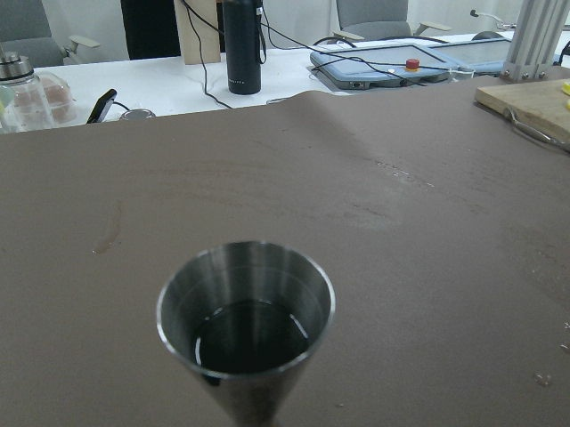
how far away is the spot at pixel (235, 53) from the camera in this shot
Reply in plain English.

The distance from the camera to the spot at pixel (235, 53) comes out to 84.0 cm.

i need the depth for the spot at pixel (440, 189)
Reply in plain English.

The spot at pixel (440, 189) has a depth from the camera of 37.8 cm.

Range to the spot at pixel (393, 385)? Reply in plain English.

From the viewpoint of this photo, the spot at pixel (393, 385) is 21.8 cm away.

Work out how far the spot at pixel (89, 89) is from the camera's viewpoint. Reply in plain English.

The camera is separated from the spot at pixel (89, 89) by 90.1 cm.

